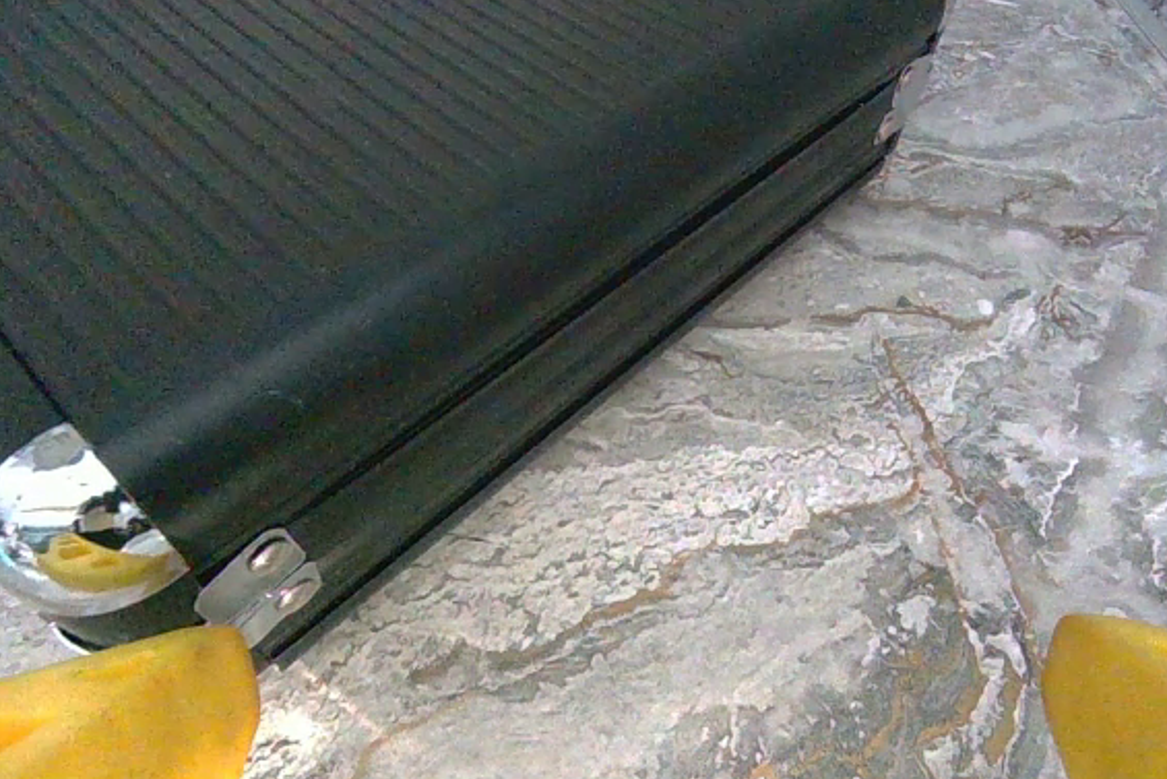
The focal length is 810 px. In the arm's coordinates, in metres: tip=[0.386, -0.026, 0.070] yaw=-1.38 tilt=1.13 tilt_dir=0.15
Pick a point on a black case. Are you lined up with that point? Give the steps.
Black case: at (372, 149)
Where the gripper would land, going straight down: (631, 769)
Error right in the picture ≈ -0.043 m
Error up in the picture ≈ 0.071 m
Picture right, in the arm's axes = (cos(yaw), sin(yaw)) = (cos(-1.38), sin(-1.38)) = (0.190, -0.982)
Picture up, in the arm's axes = (-sin(yaw), cos(yaw)) = (0.982, 0.190)
Move = error right * picture right + error up * picture up = -0.043 * (0.190, -0.982) + 0.071 * (0.982, 0.190) = (0.062, 0.056) m
New position = tip + move = (0.386, -0.026) + (0.062, 0.056) = (0.448, 0.030) m
Length of the move = sqrt(0.062^2 + 0.056^2) = 0.084 m
Lined up (within 0.02 m)? 0.084 >= 0.02, so no
